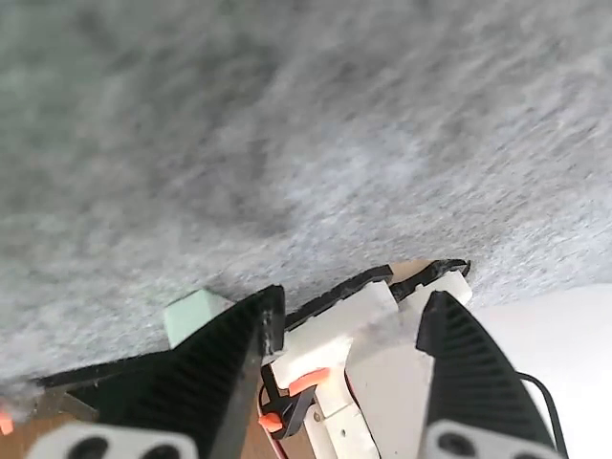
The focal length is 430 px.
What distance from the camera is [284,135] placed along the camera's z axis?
3.61 inches

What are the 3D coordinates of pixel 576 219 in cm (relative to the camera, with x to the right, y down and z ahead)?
(13.7, -0.6, 22.8)

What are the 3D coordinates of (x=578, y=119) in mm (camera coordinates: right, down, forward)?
(84, -35, 138)

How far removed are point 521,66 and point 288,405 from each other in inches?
7.28

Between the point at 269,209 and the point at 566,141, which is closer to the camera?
the point at 269,209

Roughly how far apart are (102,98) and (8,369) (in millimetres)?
102

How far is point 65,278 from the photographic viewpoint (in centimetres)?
10.3

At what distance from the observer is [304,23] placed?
0.073 meters

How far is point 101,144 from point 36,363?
0.091 m

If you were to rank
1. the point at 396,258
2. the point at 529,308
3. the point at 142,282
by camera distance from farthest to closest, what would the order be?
the point at 529,308, the point at 396,258, the point at 142,282

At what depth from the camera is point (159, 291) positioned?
0.408 ft

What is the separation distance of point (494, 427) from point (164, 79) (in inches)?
3.31

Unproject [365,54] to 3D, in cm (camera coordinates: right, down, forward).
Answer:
(1.0, -3.4, 8.3)

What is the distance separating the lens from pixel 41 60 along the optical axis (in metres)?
0.062

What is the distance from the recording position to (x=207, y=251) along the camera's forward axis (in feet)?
0.386

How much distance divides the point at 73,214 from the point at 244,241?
0.145ft

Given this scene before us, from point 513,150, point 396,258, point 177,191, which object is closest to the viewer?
point 177,191

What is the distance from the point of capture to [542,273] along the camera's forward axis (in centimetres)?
31.1

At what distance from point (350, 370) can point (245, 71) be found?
15.5 cm

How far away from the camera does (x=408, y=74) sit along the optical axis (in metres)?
0.092

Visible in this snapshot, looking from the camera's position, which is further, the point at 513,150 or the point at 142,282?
the point at 513,150

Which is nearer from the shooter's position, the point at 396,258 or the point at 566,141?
the point at 566,141

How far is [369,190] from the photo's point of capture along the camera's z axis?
0.406 feet
